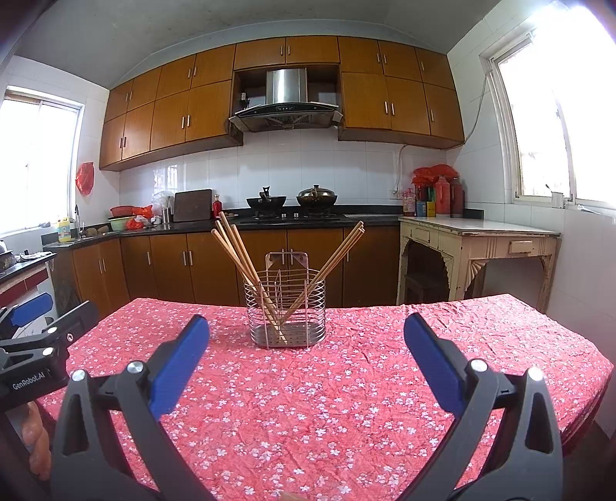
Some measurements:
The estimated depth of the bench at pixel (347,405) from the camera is 0.27 metres.
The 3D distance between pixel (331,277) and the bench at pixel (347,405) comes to 1.36 metres.
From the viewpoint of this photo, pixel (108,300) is 1.42 metres away.
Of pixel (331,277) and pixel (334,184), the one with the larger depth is pixel (334,184).
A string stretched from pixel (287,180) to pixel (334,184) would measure 0.42 metres.
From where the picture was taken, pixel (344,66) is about 1.50 metres away.
